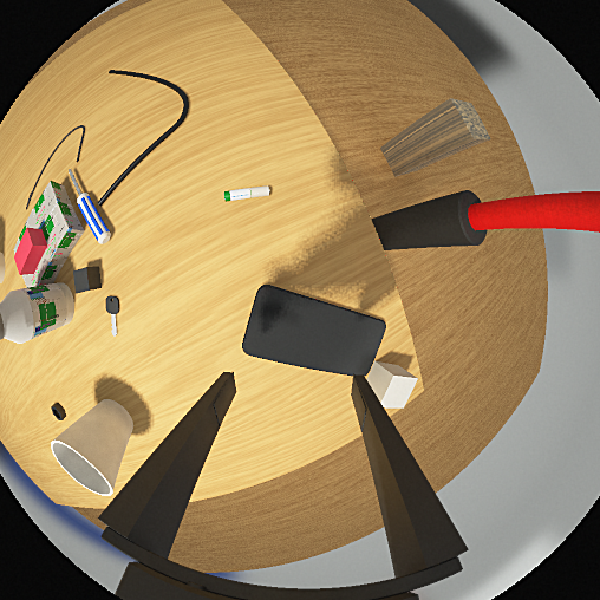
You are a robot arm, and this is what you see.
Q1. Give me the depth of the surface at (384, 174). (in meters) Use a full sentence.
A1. The surface at (384, 174) is at a depth of 1.156 meters.

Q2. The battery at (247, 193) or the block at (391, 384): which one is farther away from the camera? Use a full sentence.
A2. Ranking the battery at (247, 193) and the block at (391, 384) by depth, the farther comes out as the block.

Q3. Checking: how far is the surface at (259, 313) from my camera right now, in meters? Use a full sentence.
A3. From the look of it, the surface at (259, 313) is 0.212 meters from the camera.

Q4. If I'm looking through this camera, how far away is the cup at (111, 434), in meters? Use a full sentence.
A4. Measured from the camera, the cup at (111, 434) is 0.147 meters away.

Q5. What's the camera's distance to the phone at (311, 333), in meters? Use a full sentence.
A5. The camera depth at the phone at (311, 333) is 0.227 meters.

